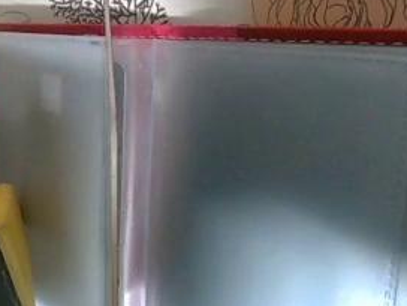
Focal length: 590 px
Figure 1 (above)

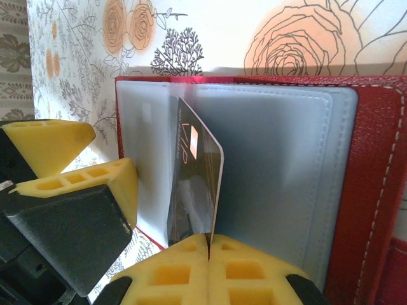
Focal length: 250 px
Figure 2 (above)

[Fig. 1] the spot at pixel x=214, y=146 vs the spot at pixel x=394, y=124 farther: the spot at pixel x=214, y=146
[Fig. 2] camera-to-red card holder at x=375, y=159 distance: 6 centimeters
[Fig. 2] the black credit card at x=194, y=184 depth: 10 centimeters
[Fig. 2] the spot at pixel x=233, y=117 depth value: 9 centimeters
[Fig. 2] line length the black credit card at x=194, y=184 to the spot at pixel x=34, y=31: 43 centimeters
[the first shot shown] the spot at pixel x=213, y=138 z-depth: 14 centimeters
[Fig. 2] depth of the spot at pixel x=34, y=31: 38 centimeters
